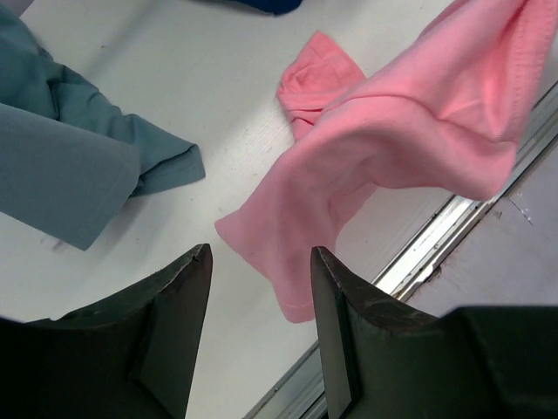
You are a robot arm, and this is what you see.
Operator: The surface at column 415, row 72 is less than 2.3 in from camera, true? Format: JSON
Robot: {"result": false}
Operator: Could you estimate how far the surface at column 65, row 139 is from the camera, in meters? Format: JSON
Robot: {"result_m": 0.304}
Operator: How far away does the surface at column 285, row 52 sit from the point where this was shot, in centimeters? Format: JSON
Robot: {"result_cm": 47.4}
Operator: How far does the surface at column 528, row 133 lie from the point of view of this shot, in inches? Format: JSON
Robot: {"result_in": 16.1}
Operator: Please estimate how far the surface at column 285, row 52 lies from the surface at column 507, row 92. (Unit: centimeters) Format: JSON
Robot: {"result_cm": 39.7}
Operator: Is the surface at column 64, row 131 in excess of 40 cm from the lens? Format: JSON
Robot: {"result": false}
